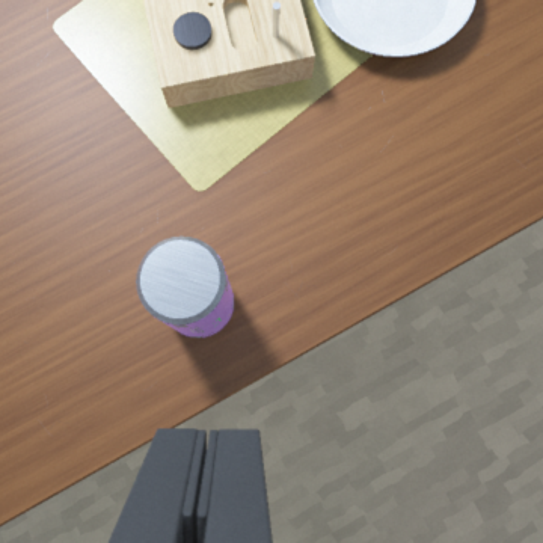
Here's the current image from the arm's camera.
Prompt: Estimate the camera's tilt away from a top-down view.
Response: 12°

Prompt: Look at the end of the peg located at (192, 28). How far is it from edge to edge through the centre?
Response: 4 centimeters

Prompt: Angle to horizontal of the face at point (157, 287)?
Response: 0°

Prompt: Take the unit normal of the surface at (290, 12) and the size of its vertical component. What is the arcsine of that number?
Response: 90°

